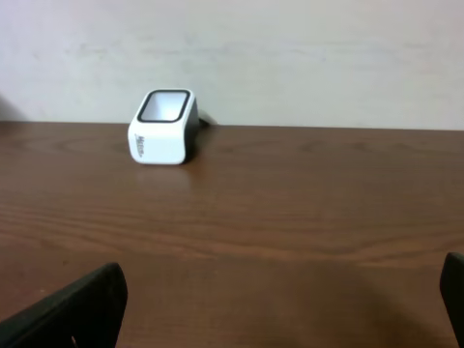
**Question:** Would the gripper have to move left or right to meet the scanner near [161, 130]? Return JSON.
**Answer:** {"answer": "left"}

**Question:** Would the scanner near [161, 130] remain out ahead of the end effector after it moves 20 centimetres forward? Return JSON.
**Answer:** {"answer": true}

